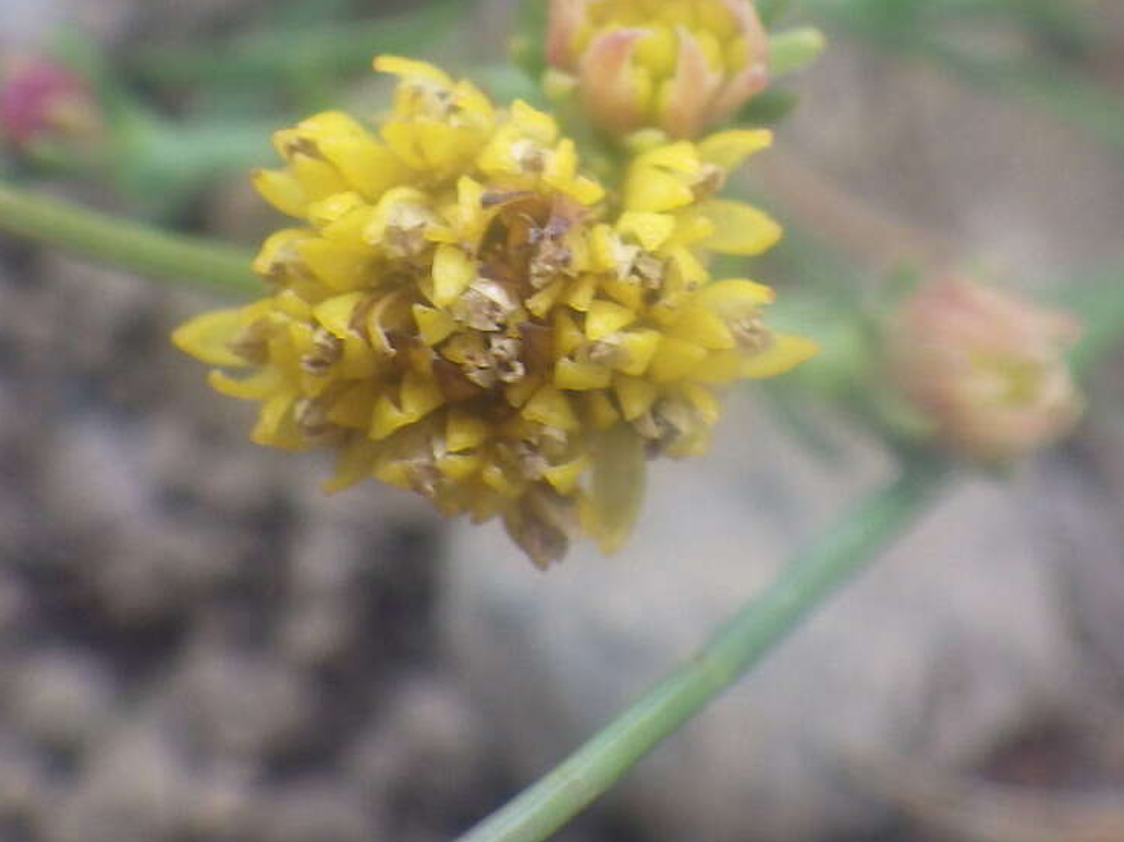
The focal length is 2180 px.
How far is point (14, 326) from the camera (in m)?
0.066
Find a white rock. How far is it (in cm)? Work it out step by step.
Pixel: (816, 686)
Edges: (454, 649), (1068, 636)
Size in pixels = sqrt((1068 - 454)^2 + (649 - 636)^2) = 614 px
Real size: about 1.8 cm
Depth = focal length * real size / size in pixels = 2180 * 1.8 / 614 = 6.4 cm
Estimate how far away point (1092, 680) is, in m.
0.070
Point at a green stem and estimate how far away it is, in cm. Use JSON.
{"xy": [625, 734], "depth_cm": 4.4}
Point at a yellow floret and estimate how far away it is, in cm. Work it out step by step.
Pixel: (496, 310)
Edges: (190, 322), (804, 342)
Size in pixels = sqrt((804 - 190)^2 + (342 - 322)^2) = 614 px
Real size: about 1.2 cm
Depth = focal length * real size / size in pixels = 2180 * 1.2 / 614 = 4.3 cm
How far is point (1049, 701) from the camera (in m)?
0.069
